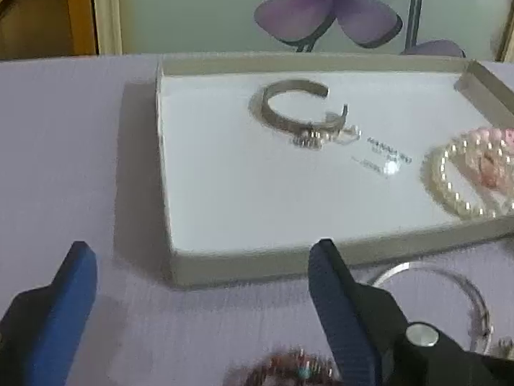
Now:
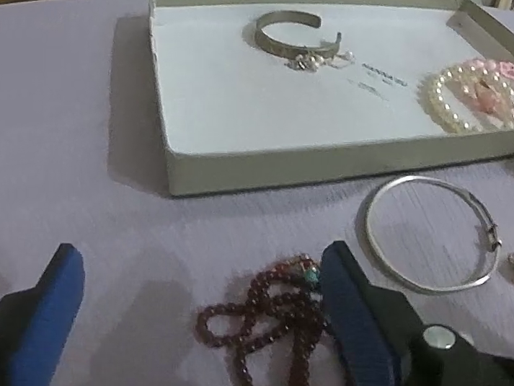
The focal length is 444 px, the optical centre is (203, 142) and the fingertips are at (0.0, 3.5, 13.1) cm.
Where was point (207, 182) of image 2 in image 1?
[210, 273]
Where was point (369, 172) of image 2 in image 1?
[368, 260]
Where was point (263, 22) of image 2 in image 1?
[270, 92]
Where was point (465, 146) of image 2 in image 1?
[465, 231]
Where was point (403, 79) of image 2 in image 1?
[407, 154]
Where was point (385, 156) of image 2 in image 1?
[383, 249]
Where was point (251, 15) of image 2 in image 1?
[259, 84]
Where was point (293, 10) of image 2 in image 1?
[301, 79]
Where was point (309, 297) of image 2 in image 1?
out of view
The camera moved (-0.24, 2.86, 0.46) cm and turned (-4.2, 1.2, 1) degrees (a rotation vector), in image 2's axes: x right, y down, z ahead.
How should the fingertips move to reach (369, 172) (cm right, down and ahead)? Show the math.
Match in image 1: (368, 260)
Lens distortion: too large to triangulate
Depth ≈ 20.7 cm
Right of the camera ≈ 8.2 cm
Down from the camera ≈ 1.5 cm
Offset = (right, down, depth) − fingertips = (8.2, 1.5, 20.7) − (0.0, 3.5, 13.1) = (8.2, -2.0, 7.6) cm
If I closed now, would that point be between the fingertips? no
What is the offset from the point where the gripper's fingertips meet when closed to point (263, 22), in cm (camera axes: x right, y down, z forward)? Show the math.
Match in image 1: (270, 92)
Lens distortion: too large to triangulate
Depth ≈ 33.0 cm
Right of the camera ≈ 4.6 cm
Down from the camera ≈ -9.2 cm
Offset = (right, down, depth) − fingertips = (4.6, -9.2, 33.0) − (0.0, 3.5, 13.1) = (4.6, -12.7, 19.9) cm
If I closed now, would that point be between the fingertips? no
